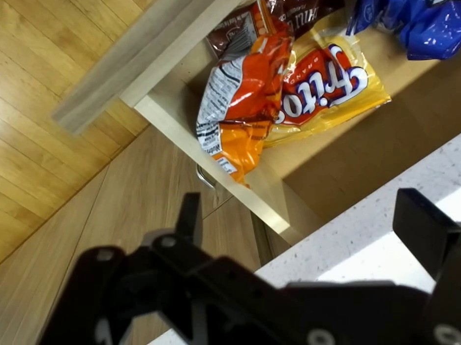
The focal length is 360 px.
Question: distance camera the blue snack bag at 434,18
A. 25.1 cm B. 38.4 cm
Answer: A

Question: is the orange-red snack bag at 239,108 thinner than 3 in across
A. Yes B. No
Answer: A

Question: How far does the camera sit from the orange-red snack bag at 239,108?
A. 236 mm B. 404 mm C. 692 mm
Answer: A

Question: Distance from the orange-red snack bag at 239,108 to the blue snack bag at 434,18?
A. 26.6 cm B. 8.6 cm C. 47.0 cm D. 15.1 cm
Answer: D

